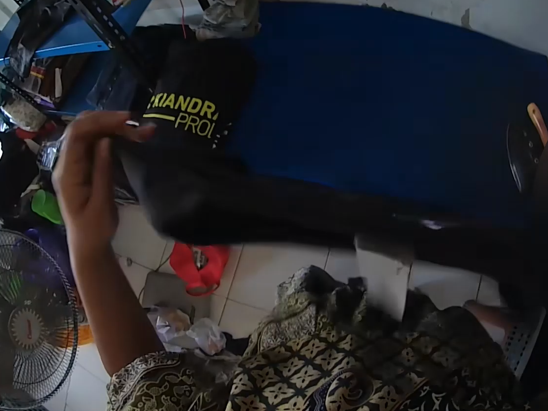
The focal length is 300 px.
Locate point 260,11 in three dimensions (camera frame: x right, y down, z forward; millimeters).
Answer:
(-25, -621, 826)

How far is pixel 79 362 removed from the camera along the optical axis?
0.591 meters

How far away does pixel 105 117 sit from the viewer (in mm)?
173

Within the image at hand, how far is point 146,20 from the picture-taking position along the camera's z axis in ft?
3.021

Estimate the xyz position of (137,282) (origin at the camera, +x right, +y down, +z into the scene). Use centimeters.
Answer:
(-71.3, 43.6, 146.5)

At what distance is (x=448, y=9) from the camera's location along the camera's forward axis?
614 millimetres

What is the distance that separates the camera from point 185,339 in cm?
135.5

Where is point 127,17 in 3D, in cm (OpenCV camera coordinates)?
(-35.0, -45.9, 57.1)

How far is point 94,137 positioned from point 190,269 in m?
1.321

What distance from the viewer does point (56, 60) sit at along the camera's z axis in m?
0.986

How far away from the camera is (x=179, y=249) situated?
4.609ft

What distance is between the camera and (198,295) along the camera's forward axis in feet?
4.575

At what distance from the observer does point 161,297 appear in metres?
1.328
